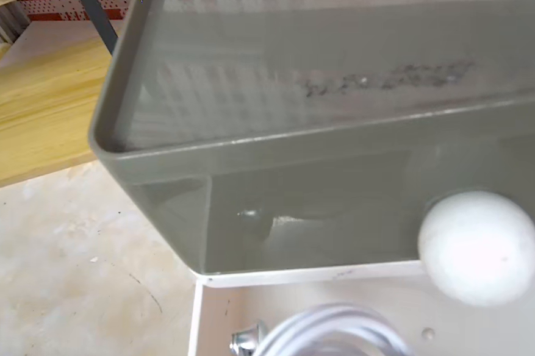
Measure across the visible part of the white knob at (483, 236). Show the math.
True size ~ 2.8 cm
Opposite edges: (458, 299), (500, 195)
Size in the image = sqrt((500 - 458)**2 + (299 - 195)**2) = 112 px
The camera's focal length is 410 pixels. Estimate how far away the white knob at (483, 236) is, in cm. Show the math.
Distance from the camera = focal length * true size / size in the image = 410 * 2.8 / 112 = 10.2 cm
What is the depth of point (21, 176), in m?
0.437
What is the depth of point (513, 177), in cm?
10.9
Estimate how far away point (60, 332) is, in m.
0.332
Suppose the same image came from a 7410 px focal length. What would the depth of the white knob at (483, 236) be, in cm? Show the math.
Distance from the camera = focal length * true size / size in the image = 7410 * 2.8 / 112 = 185.2 cm
